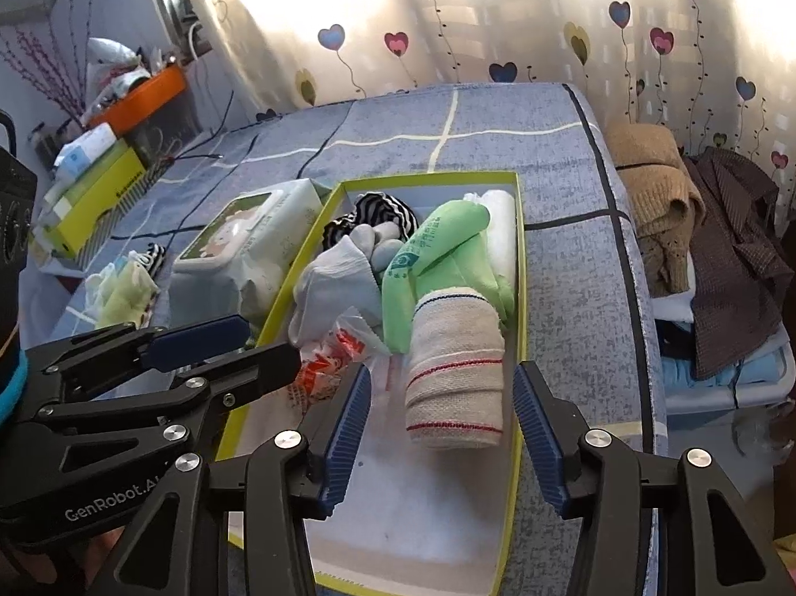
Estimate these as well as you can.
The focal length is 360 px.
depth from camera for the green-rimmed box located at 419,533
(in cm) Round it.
14 cm.

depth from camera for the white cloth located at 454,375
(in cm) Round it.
15 cm.

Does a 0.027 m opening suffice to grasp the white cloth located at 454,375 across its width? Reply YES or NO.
NO

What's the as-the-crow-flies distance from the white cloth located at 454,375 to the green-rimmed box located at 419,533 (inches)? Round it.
Best guess: 3 in.

